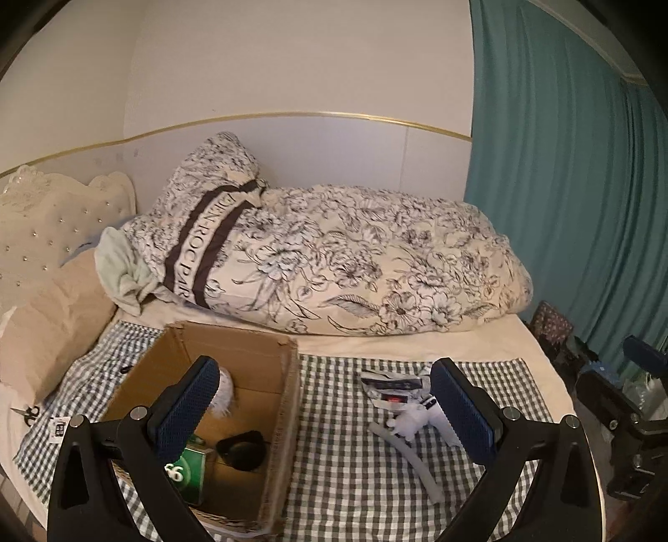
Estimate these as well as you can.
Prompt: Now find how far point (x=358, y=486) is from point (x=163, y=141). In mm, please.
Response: 1724

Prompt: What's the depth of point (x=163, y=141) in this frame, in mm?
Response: 1114

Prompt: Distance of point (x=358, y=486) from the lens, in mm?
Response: 291

